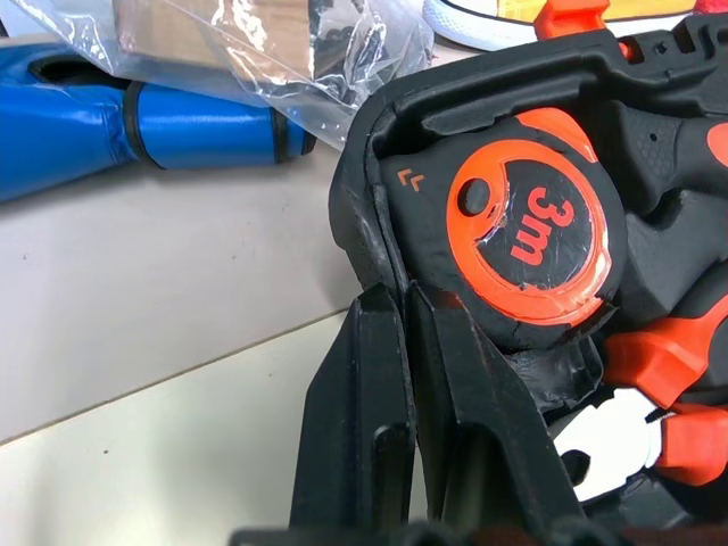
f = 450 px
**Question:** What is the distance between the camera and the spot at (149, 412)? Tell me briefly.
**Answer:** Roughly 14.1 centimetres from the viewpoint.

**Question:** Give the range difference of the spot at (69, 243) relative to the spot at (484, 94). Tell me briefly.
**Answer:** By about 7.2 centimetres.

**Question:** What's the z-distance of the orange tape measure at pixel (524, 234) from the camera? Tell me briefly.
**Answer:** 10.4 centimetres or so.

**Question:** How far from the orange tape measure at pixel (524, 234) is the spot at (97, 429)? Answer in a sentence.
**Answer:** It comes to 13.5 centimetres.

**Question:** From the camera's viewpoint, is the spot at (688, 163) closer in than the spot at (499, 341)? (Y/N)
**Answer:** N

**Question:** what is distance of the spot at (676, 362) to the camera
Answer in a sentence.
**Answer:** The spot at (676, 362) sits about 10.9 centimetres away.

